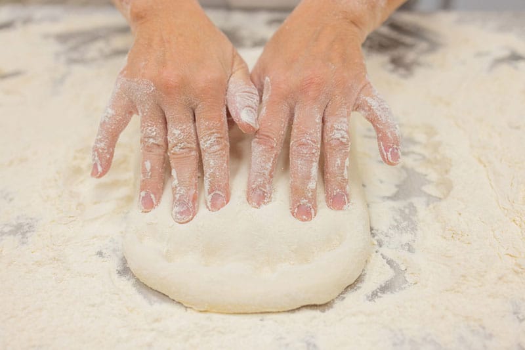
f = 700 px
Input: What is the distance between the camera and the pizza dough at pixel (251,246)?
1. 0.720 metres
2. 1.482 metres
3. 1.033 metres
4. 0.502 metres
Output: 4
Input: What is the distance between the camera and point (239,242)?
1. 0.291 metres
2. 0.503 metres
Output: 2
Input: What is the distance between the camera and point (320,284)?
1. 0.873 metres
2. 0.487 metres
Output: 2
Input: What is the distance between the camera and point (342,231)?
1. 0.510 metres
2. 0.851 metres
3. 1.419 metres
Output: 1
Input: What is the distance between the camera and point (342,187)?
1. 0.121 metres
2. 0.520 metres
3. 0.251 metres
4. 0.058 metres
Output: 2
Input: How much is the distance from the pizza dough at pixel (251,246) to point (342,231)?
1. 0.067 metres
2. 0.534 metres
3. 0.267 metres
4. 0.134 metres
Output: 1
